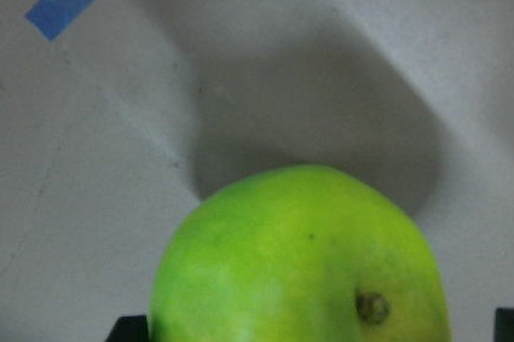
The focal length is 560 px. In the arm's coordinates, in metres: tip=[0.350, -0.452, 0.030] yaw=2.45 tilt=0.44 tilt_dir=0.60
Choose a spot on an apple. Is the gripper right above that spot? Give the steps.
Apple: pixel (298, 296)
Going straight down, the gripper lands at: (326, 230)
Gap right in the image ≈ -0.005 m
Gap up in the image ≈ 0.028 m (measured parallel to the ground, though from here the point appears below the landing spot)
Image right, in the arm's axes = (cos(yaw), sin(yaw)) = (cos(2.45), sin(2.45)) = (-0.770, 0.638)
Image up, in the arm's axes = (-sin(yaw), cos(yaw)) = (-0.638, -0.770)
Move = gap right × image right + gap up × image up = -0.005 × (-0.770, 0.638) + 0.028 × (-0.638, -0.770) = (-0.014, -0.025) m
Target = tip + move = (0.350, -0.452) + (-0.014, -0.025) = (0.336, -0.477) m
Length of the move = √((-0.014)² + (-0.025)²) = 0.029 m
Lined up (within 0.02 m)? 0.029 ≥ 0.02, so no
